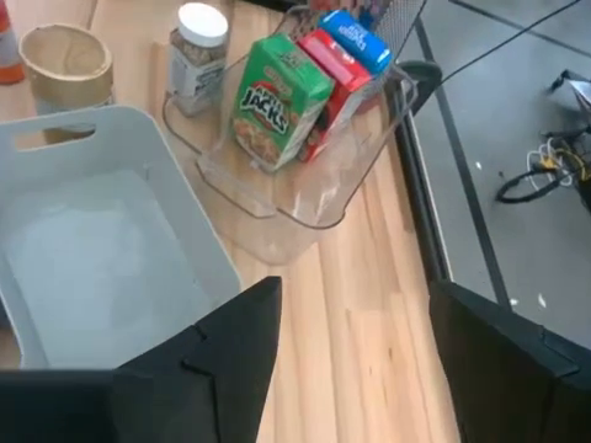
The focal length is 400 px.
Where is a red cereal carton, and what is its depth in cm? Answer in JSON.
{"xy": [350, 75], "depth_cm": 37.7}
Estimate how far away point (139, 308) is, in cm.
32.9
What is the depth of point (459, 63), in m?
2.398
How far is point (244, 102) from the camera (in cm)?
40.2
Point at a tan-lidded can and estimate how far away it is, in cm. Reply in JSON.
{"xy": [65, 55], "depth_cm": 29.4}
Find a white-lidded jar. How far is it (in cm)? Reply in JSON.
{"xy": [197, 38], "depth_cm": 36.3}
